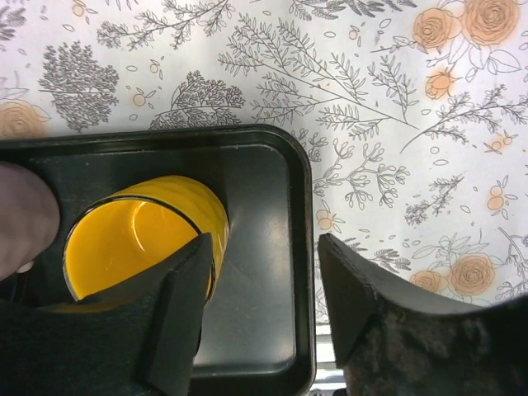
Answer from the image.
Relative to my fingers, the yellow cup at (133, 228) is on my left.
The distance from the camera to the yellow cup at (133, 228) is 10.1 inches.
